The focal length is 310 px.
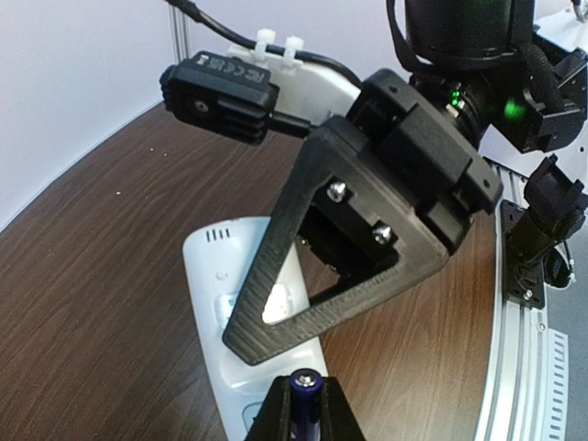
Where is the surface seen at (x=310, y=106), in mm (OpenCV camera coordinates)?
(4, -56, 133)

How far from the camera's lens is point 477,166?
9.4cm

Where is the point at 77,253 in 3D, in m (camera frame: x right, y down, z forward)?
(-0.296, 0.031, 0.334)

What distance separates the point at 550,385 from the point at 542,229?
0.195 meters

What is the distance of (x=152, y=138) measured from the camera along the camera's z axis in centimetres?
51.0

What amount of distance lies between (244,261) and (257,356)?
0.034 m

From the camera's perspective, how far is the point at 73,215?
0.376m

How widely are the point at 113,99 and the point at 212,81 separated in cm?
57.9

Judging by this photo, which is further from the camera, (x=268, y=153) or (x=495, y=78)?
(x=268, y=153)

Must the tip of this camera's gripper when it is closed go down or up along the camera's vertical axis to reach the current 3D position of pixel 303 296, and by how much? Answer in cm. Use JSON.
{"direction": "up", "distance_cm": 2.9}

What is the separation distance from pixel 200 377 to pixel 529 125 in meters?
0.323

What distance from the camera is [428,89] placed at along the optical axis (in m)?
0.138

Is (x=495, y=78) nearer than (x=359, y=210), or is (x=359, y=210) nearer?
(x=359, y=210)

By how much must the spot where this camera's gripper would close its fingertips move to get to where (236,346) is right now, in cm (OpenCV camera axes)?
(-2.3, -1.4, 0.3)

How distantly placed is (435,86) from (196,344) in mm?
291

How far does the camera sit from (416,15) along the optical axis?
11.5 centimetres

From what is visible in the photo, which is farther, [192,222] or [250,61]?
[192,222]

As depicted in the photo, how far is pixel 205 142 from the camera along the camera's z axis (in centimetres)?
50.1

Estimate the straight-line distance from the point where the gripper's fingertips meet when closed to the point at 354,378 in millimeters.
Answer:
201

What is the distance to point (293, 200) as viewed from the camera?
0.336ft

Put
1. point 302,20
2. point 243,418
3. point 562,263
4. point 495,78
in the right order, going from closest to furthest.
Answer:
point 243,418, point 495,78, point 562,263, point 302,20

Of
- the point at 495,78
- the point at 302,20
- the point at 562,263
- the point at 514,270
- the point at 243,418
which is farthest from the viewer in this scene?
the point at 302,20

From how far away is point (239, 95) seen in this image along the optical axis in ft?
0.386

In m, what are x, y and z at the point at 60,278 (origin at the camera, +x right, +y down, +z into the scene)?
(-0.306, 0.062, 0.307)

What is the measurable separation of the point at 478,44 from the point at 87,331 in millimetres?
403

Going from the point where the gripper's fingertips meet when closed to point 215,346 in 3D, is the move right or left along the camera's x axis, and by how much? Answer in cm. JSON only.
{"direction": "left", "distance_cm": 3.2}

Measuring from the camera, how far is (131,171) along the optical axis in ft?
1.462
